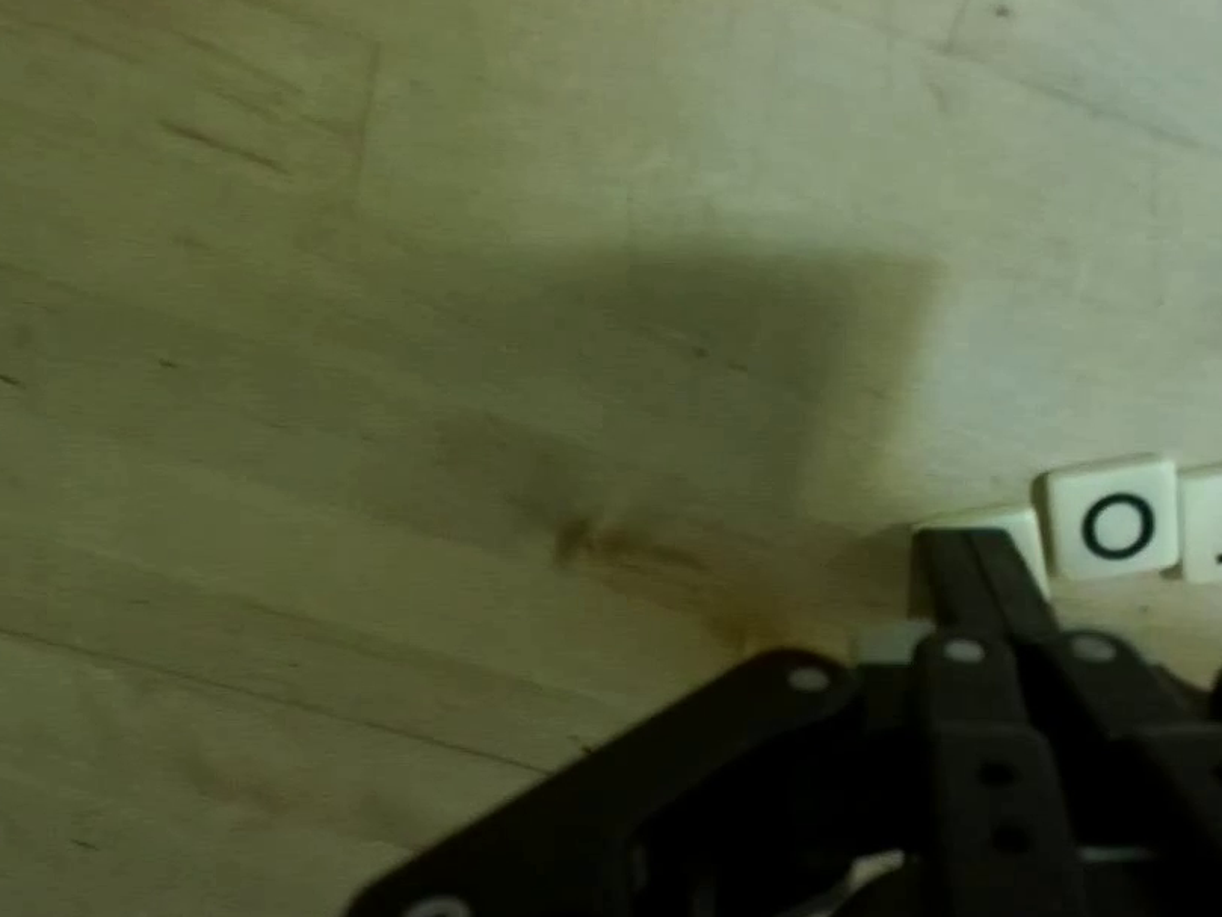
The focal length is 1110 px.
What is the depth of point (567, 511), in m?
0.17
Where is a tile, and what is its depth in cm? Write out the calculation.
Position in the image: (1113, 497)
Opposite edges: (1049, 525), (1177, 509)
Apparent size = √((1177 − 1049)² + (525 − 509)²) = 129 px
Physical size ≈ 1.9 cm
Depth = focal length × physical size / apparent size = 1110 × 1.9 / 129 = 16.3 cm
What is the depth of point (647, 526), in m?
0.17
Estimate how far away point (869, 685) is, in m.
0.13
